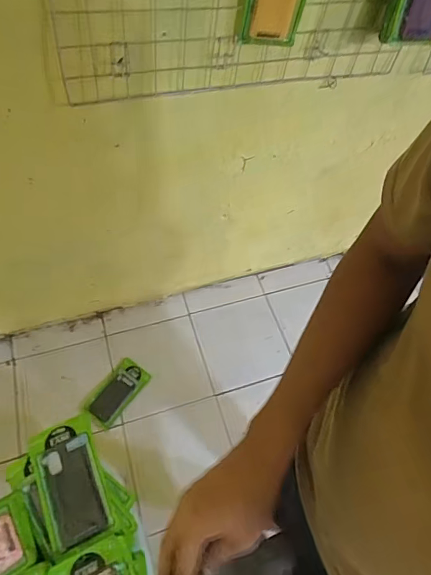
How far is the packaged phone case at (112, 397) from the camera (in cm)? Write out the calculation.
Edges: (138, 365), (93, 418)
Actual size ≈ 22.4 cm
Size in the image = √((138 − 93)² + (418 − 365)²) = 70 px
Focal length ≈ 430 px
Depth = focal length × actual size / size in the image = 430 × 22.4 / 70 = 137.6 cm
